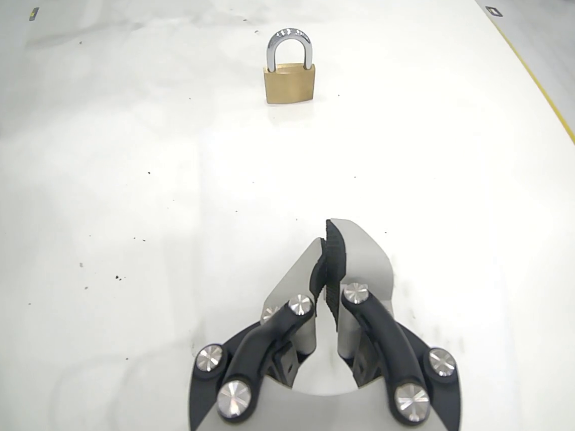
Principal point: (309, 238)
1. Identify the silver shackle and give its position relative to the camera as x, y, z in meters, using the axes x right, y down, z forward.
-0.023, -0.159, 0.181
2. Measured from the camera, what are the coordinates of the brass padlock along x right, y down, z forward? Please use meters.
-0.025, -0.136, 0.209
